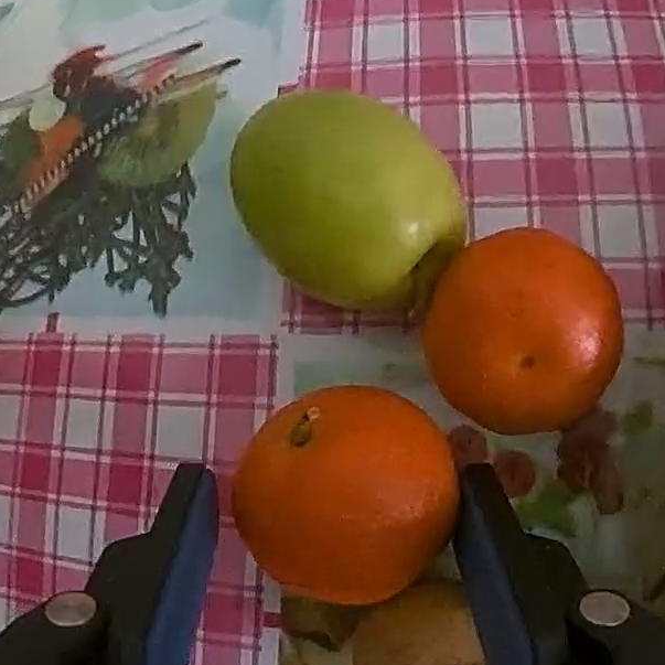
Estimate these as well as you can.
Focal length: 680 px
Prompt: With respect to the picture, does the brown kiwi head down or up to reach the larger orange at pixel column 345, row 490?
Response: up

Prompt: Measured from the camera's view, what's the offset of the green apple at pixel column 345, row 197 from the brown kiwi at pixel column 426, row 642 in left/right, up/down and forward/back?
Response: 1.4 cm left, 7.8 cm up, 1.0 cm forward

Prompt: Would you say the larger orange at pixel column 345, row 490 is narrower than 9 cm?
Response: yep

